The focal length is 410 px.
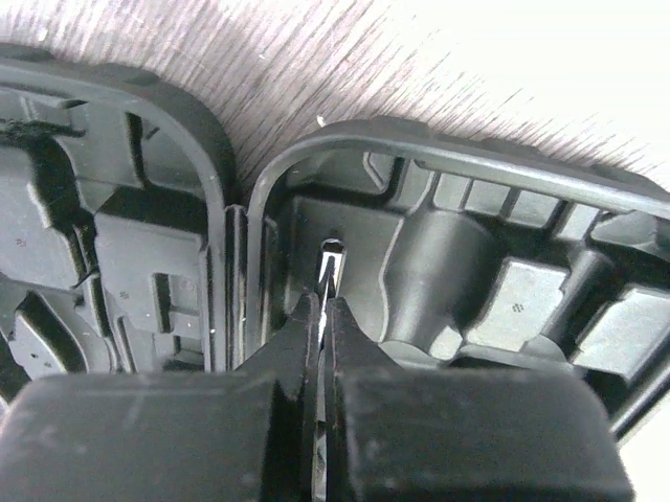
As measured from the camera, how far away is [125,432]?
0.031m

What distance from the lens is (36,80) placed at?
3.92 inches

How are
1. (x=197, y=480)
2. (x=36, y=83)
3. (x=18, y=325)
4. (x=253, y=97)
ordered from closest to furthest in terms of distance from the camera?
(x=197, y=480) → (x=36, y=83) → (x=253, y=97) → (x=18, y=325)

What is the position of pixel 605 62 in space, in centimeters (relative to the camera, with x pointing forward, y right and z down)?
(11.1, 7.5, -5.3)

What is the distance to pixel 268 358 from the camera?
88mm

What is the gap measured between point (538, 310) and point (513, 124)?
0.059 m

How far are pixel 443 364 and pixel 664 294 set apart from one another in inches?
3.19

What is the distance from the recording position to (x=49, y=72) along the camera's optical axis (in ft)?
0.321

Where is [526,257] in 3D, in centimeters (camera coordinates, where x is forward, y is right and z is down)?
(12.4, 6.0, 0.1)

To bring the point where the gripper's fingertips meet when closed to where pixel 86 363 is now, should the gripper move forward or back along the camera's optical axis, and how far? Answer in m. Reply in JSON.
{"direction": "forward", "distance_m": 0.057}

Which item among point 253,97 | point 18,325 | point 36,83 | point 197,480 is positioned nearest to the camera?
point 197,480

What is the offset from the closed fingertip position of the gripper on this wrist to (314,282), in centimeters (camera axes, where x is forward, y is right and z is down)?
(-0.5, -0.3, -0.8)

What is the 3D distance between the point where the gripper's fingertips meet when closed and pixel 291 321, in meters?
0.035

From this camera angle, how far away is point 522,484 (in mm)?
29

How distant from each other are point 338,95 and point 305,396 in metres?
0.097

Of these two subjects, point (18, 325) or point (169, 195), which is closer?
point (169, 195)

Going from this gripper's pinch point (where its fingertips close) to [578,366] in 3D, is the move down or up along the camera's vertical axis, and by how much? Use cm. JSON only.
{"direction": "down", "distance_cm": 2.6}

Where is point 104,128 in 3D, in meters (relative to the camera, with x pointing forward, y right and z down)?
(0.131, -0.072, -0.041)

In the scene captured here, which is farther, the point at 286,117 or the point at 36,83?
the point at 286,117

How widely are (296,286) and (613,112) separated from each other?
113 millimetres

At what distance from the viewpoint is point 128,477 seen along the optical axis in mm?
29

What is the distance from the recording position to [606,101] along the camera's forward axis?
117 millimetres

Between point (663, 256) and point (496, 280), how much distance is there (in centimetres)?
5.4

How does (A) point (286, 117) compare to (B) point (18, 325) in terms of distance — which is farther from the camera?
(B) point (18, 325)

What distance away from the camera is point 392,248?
138 mm

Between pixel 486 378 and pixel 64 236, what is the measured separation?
5.77 inches

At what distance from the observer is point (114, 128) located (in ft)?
0.430
